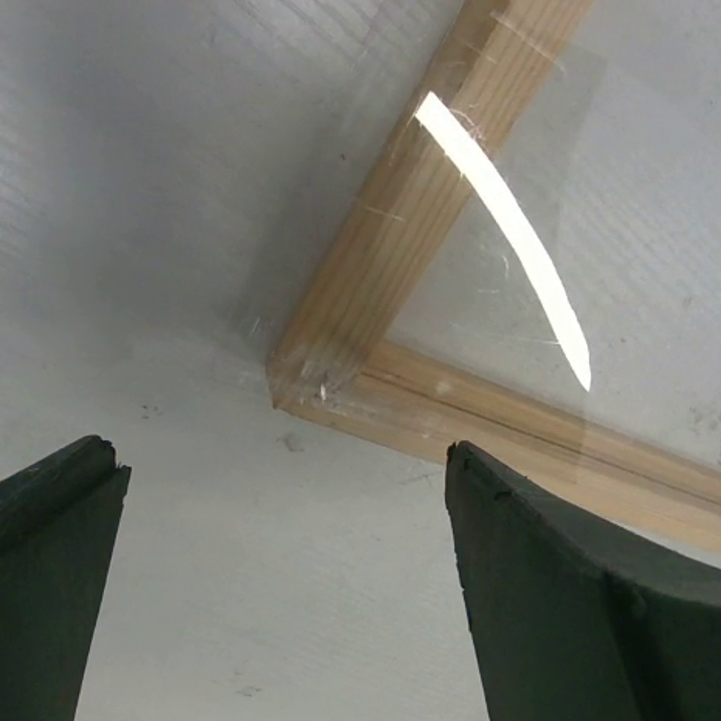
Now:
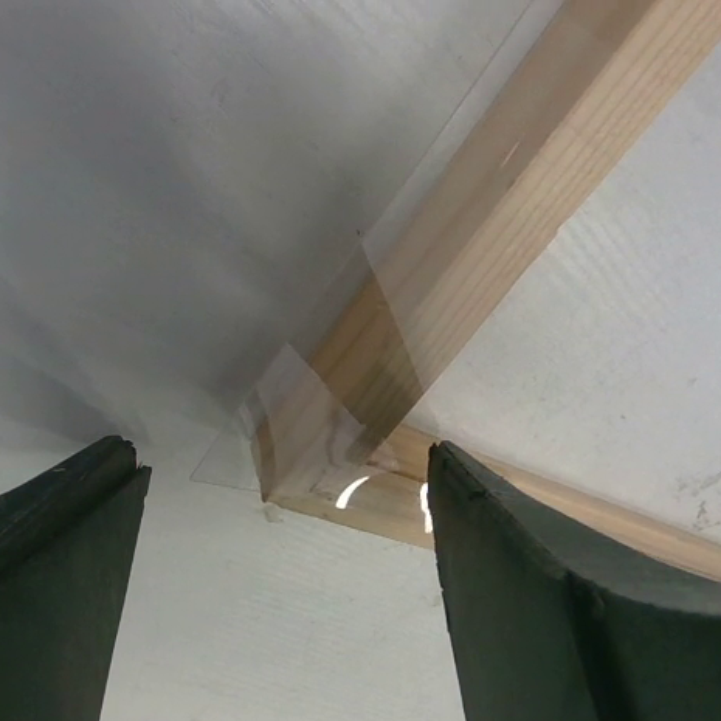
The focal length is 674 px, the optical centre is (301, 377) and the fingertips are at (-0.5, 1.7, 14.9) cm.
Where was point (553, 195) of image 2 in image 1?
[500, 95]
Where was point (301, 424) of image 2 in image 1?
[302, 339]
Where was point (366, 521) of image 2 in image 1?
[373, 431]
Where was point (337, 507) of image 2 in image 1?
[343, 416]
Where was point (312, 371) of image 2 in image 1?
[310, 292]
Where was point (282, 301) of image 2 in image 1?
[278, 224]
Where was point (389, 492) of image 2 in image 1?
[391, 402]
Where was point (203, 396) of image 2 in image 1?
[213, 319]
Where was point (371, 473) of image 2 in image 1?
[372, 384]
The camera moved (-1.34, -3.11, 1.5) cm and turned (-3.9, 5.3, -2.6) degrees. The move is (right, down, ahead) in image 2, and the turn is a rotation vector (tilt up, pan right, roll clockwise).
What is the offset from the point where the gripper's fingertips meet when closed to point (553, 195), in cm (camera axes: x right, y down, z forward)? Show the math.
Match in image 1: (500, 95)
Lens distortion: small
Without the rotation = (500, 95) rotated by (3.9, -5.3, 2.6) degrees = (452, 55)
Disparity in y = 55 − 195 = -140 px
Pixels from centre = 55 − 377 = -322 px
Depth = (focal length × move down − pixels from centre × move ahead) ÷ disparity = (674 × (-3.11) − (-322) × 1.5) ÷ (-140) = (-2096.14 − (-483)) ÷ (-140) = -1613.14 ÷ (-140) = 11.5 cm
Right of the camera = (x − centre x) × depth ÷ focal length = (553 − 301) × 11.5 ÷ 674 = 4.3 cm
Down from the camera = (y − centre y) × depth ÷ focal length = (195 − 377) × 11.5 ÷ 674 = -3.1 cm
From the fingertips = (right, down, depth) − fingertips = (4.3, -3.1, 11.5) − (-0.5, 1.7, 14.9) = (4.8, -4.8, -3.4) cm
Between the fingers? no
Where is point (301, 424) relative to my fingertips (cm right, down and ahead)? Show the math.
Match in image 1: (302, 339)
Lens distortion: small
Without the rotation = (302, 339) rotated by (3.9, -5.3, 2.6) degrees = (242, 291)
Disparity in y = 291 − 424 = -133 px
Pixels from centre = 291 − 377 = -86 px
Depth = (focal length × move down − pixels from centre × move ahead) ÷ disparity = (674 × (-3.11) − (-86) × 1.5) ÷ (-133) = (-2096.14 − (-129)) ÷ (-133) = -1967.14 ÷ (-133) = 14.8 cm
Right of the camera = (x − centre x) × depth ÷ focal length = (301 − 301) × 14.8 ÷ 674 = 0.0 cm
Down from the camera = (y − centre y) × depth ÷ focal length = (424 − 377) × 14.8 ÷ 674 = 1.0 cm
From the fingertips = (right, down, depth) − fingertips = (0.0, 1.0, 14.8) − (-0.5, 1.7, 14.9) = (0.5, -0.7, -0.1) cm
Between the fingers? yes
